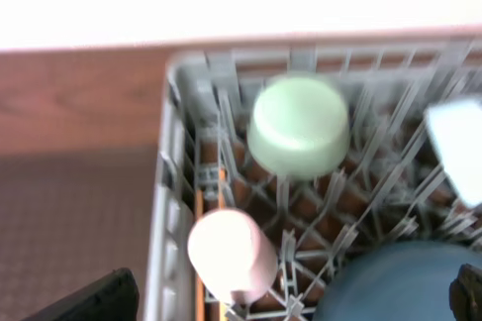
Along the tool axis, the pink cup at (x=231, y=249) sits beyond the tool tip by 132 mm.
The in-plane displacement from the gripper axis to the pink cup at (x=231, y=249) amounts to 46 mm to the left and 84 mm down.
